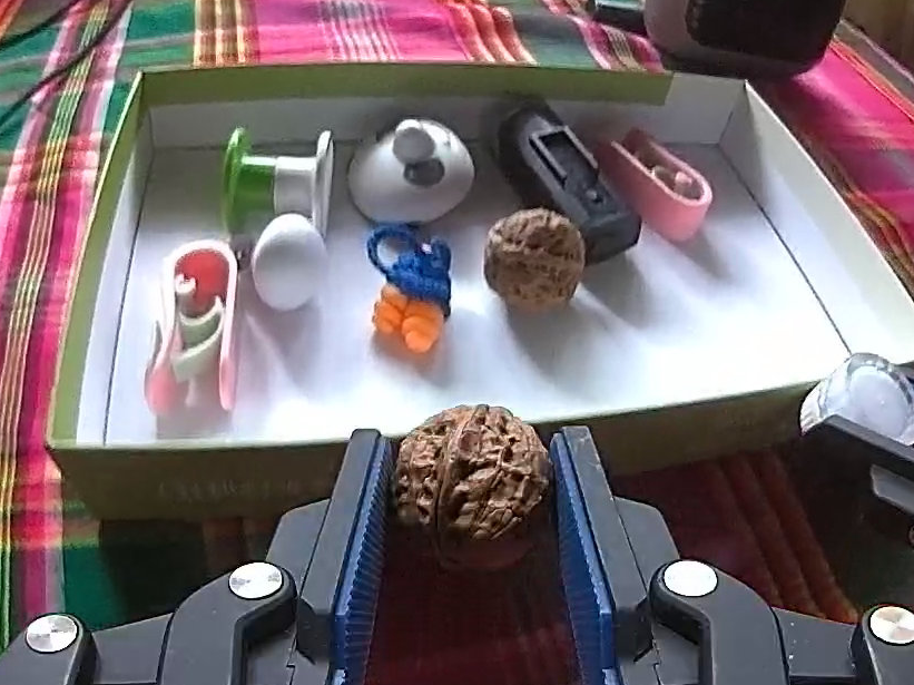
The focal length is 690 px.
**Suppose you trimmed away the left half of the picture. Would most of the pink clip remain?**
yes

**Which way, right or left in the camera view, would the walnut need to slide to close the horizontal gap with the white egg at (287, 260)?**
left

**To drag the pink clip toward the middle of the image, which side of it do you hold, right or left?**
left

